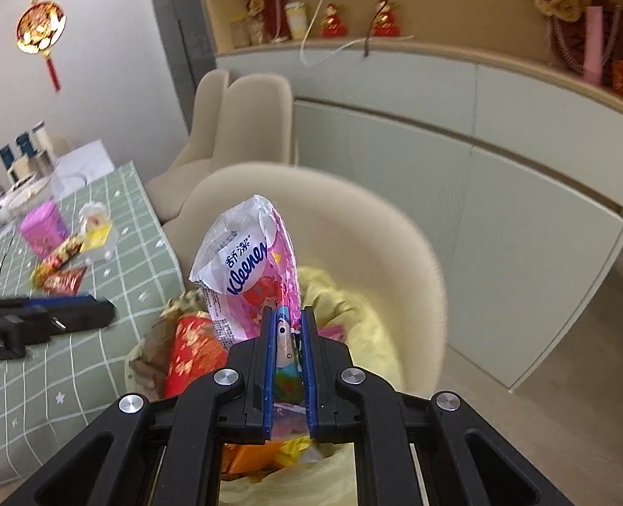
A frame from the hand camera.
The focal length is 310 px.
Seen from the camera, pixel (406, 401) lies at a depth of 7.6 cm.
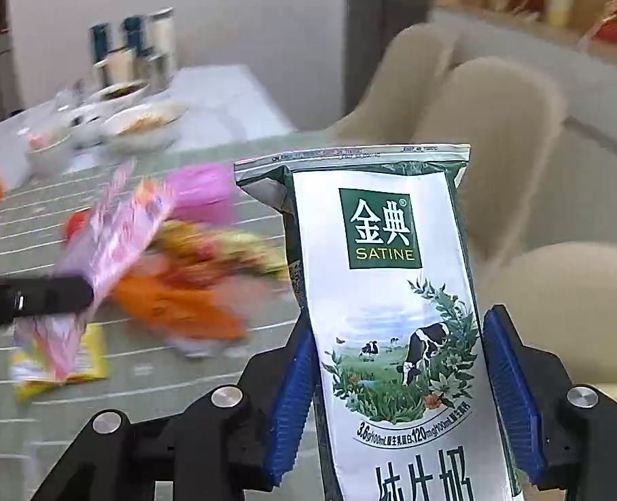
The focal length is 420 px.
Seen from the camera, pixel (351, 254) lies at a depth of 11.7 cm.
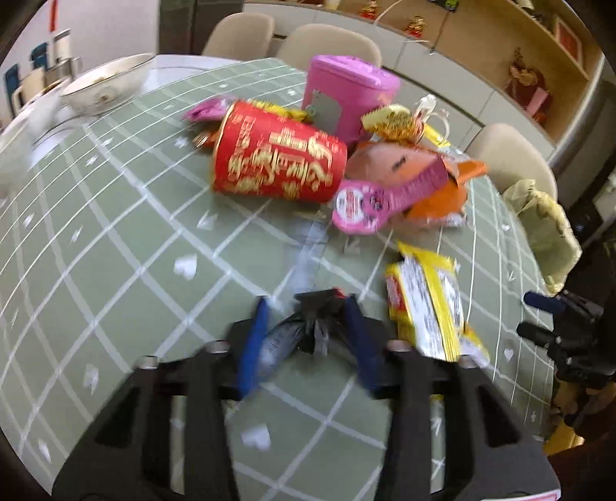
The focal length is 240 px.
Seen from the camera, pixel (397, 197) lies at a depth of 15.3 cm.
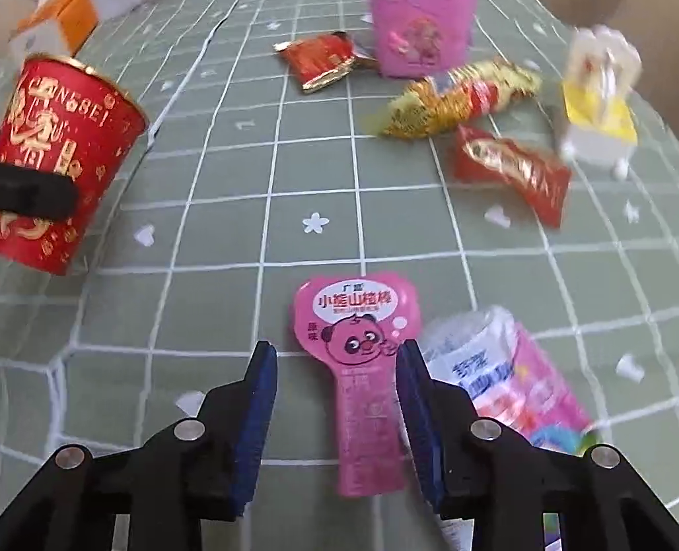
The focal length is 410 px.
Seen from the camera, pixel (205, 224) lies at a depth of 21.7 cm.
